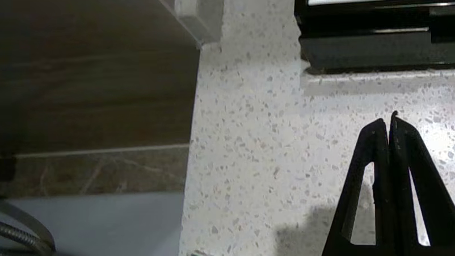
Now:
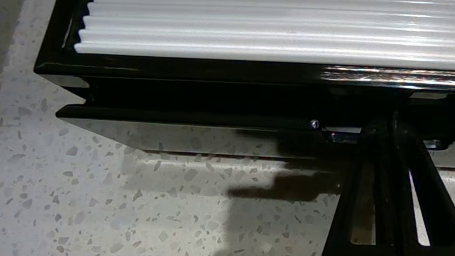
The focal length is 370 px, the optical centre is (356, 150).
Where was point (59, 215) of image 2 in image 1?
[269, 113]
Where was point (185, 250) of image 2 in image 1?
[345, 124]
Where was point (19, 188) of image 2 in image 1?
[244, 101]
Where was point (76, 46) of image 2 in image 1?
[310, 1]
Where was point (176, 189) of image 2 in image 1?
[334, 93]
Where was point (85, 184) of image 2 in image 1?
[280, 95]
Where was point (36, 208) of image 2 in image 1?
[256, 110]
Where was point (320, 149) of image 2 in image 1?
[423, 51]
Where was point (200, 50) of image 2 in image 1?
out of view
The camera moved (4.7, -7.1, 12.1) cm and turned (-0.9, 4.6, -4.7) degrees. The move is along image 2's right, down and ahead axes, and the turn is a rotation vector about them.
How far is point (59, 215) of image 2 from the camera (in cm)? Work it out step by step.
Same point in image 1: (269, 113)
Lens distortion: small
Corrected for the turn = (269, 113) rotated by (0.9, -4.6, 4.7) degrees = (241, 98)
Disparity in x = 241 - 59 = 182 px
Pixels from centre = 241 - 356 = -115 px
Depth = (focal length · move right - pixels from centre · move ahead) / disparity = (370 · 4.7 - (-115) · 12.1) / 182 = (1739 - (-1391.5)) / 182 = 3130.5 / 182 = 17.2 cm
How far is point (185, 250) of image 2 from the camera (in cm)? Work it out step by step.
Same point in image 1: (345, 124)
Lens distortion: small
Corrected for the turn = (345, 124) rotated by (0.9, -4.6, 4.7) degrees = (318, 116)
Disparity in y = 116 - 250 = -134 px
Pixels from centre = 116 - 150 = -34 px
Depth = (focal length · move down - pixels from centre · move ahead) / disparity = (370 · (-7.1) - (-34) · 12.1) / (-134) = (-2627 - (-411.4)) / (-134) = -2215.6 / (-134) = 16.5 cm
